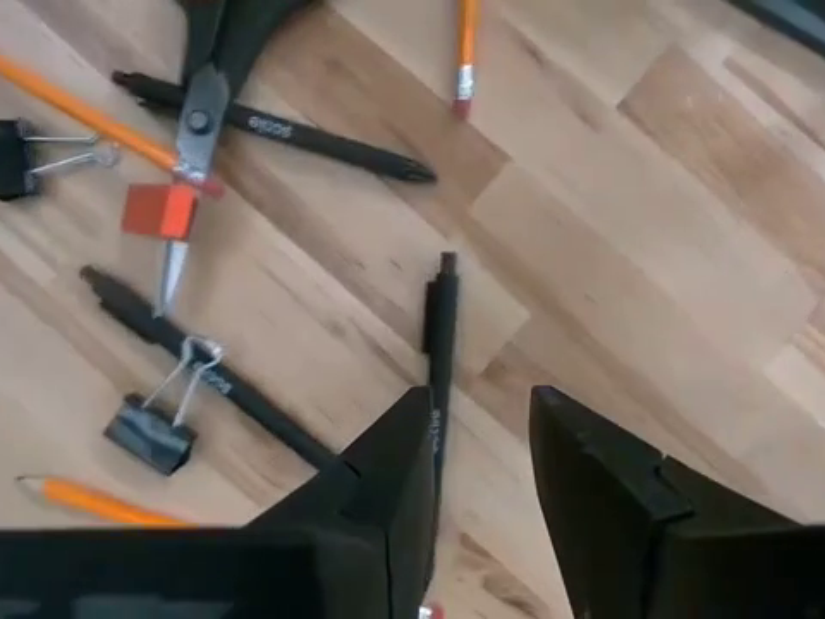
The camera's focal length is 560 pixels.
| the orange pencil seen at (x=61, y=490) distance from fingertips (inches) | 8.6 |
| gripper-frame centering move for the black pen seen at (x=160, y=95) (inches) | left by 5.0, then up by 2.3 |
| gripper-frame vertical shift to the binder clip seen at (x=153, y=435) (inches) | down by 2.8 |
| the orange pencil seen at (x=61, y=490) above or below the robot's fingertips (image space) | below |
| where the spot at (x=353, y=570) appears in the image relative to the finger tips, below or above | below |
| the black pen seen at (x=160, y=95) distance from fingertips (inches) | 8.1 |
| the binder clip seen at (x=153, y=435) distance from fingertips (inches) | 6.8 |
